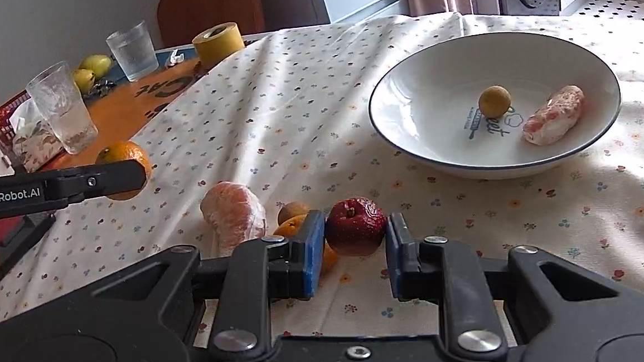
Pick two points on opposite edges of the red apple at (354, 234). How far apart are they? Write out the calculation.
True span ≈ 1.9 cm
Opposite edges: (352, 256), (358, 197)
Span in the image = √((358 − 352)² + (256 − 197)²) = 59 px
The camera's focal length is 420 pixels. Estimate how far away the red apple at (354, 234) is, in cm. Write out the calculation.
Depth = focal length × true span / span in the image = 420 × 1.9 / 59 = 13.5 cm
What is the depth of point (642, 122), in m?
0.29
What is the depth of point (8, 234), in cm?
36.0
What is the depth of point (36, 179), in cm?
15.0
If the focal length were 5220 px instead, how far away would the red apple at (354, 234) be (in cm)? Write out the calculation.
Depth = focal length × true span / span in the image = 5220 × 1.9 / 59 = 168.1 cm
